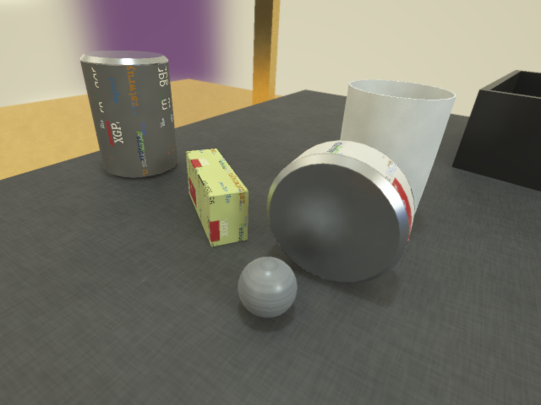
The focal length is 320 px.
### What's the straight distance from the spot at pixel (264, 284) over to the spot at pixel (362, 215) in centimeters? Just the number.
6.4

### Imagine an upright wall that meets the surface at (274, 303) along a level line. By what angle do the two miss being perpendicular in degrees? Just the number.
78

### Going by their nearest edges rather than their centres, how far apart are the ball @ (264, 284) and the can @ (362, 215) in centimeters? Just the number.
2.0

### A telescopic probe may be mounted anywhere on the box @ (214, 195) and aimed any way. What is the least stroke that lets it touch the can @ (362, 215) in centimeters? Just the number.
1.9

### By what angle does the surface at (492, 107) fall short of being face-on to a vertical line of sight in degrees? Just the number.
90

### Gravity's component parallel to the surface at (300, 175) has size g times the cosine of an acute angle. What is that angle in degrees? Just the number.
0

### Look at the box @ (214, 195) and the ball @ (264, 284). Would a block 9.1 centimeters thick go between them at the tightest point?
No.

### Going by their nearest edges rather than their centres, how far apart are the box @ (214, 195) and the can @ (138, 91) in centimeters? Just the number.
4.9

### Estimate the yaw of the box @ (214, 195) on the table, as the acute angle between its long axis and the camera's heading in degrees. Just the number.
25

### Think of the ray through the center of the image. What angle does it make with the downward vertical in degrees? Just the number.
60

